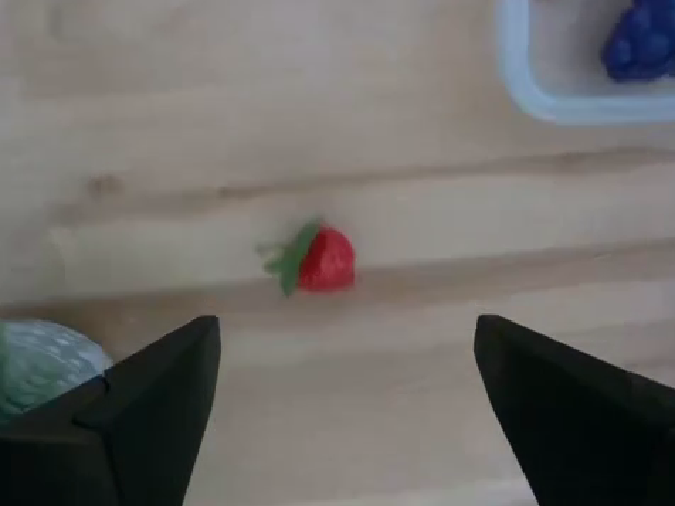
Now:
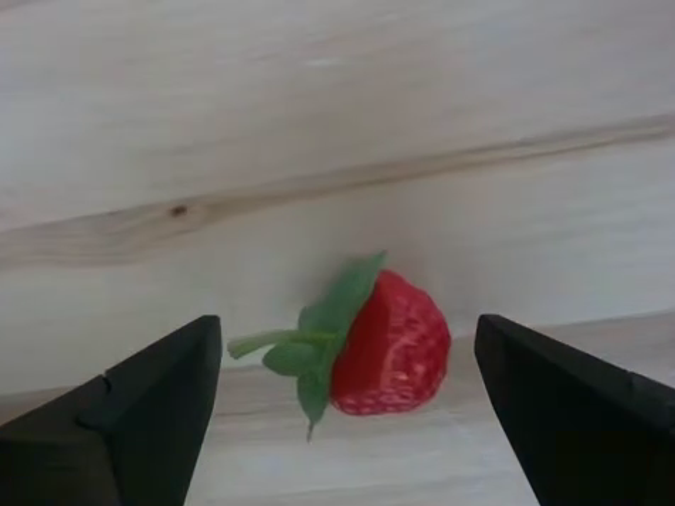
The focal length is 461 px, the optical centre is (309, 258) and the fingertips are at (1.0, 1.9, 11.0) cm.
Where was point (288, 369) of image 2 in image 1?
[276, 270]
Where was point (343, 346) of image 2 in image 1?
[306, 254]
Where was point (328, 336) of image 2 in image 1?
[296, 254]
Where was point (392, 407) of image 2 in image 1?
[328, 283]
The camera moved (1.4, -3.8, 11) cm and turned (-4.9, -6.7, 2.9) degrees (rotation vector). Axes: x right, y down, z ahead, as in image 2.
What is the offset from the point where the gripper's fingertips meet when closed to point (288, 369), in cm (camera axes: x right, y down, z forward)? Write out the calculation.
Match in image 1: (276, 270)
Lens distortion: small
Without the rotation = (276, 270) rotated by (4.9, 6.7, -2.9) degrees = (330, 231)
Shift in y = 231 − 369 = -138 px
Pixels from centre = 231 − 258 = -27 px
Depth = (focal length × move down − pixels from centre × move ahead) ÷ shift = (461 × (-3.8) − (-27) × 11) ÷ (-138) = (-1751.8 − (-297)) ÷ (-138) = -1454.8 ÷ (-138) = 10.5 cm
Right of the camera = (x − centre x) × depth ÷ focal length = (288 − 309) × 10.5 ÷ 461 = -0.5 cm
Down from the camera = (y − centre y) × depth ÷ focal length = (369 − 258) × 10.5 ÷ 461 = 2.5 cm
Offset = (right, down, depth) − fingertips = (-0.5, 2.5, 10.5) − (1.0, 1.9, 11.0) = (-1.5, 0.6, -0.5) cm
Between the fingers? yes
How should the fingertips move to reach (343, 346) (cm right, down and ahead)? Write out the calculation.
Match in image 1: (306, 254)
Lens distortion: small
Without the rotation = (306, 254) rotated by (4.9, 6.7, -2.9) degrees = (359, 213)
Shift in y = 213 − 346 = -133 px
Pixels from centre = 213 − 258 = -45 px
Depth = (focal length × move down − pixels from centre × move ahead) ÷ shift = (461 × (-3.8) − (-45) × 11) ÷ (-133) = (-1751.8 − (-495)) ÷ (-133) = -1256.8 ÷ (-133) = 9.4 cm
Right of the camera = (x − centre x) × depth ÷ focal length = (343 − 309) × 9.4 ÷ 461 = 0.7 cm
Down from the camera = (y − centre y) × depth ÷ focal length = (346 − 258) × 9.4 ÷ 461 = 1.8 cm
Offset = (right, down, depth) − fingertips = (0.7, 1.8, 9.4) − (1.0, 1.9, 11.0) = (-0.3, -0.1, -1.6) cm
Between the fingers? yes
